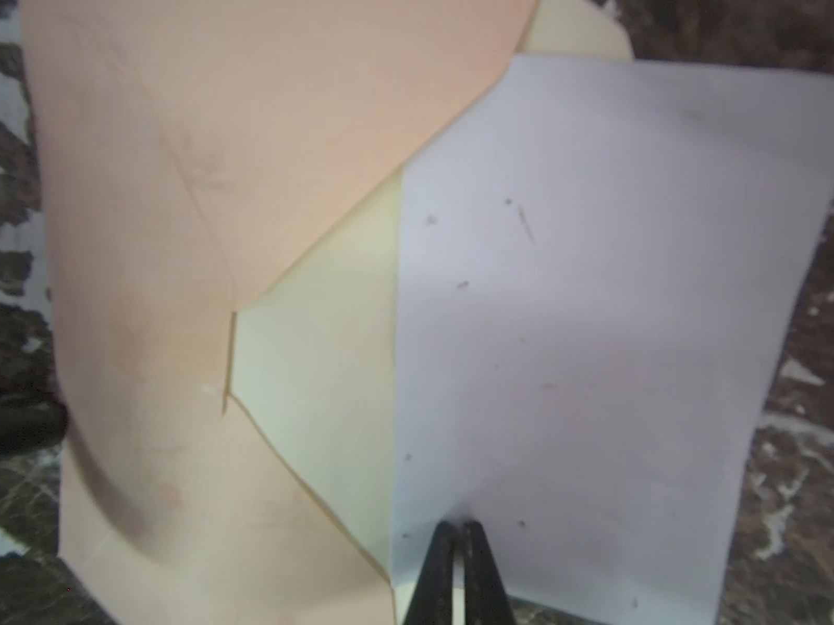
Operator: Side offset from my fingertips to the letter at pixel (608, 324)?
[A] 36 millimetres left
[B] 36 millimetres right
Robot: [B]
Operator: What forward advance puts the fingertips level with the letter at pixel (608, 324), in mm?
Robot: 8 millimetres
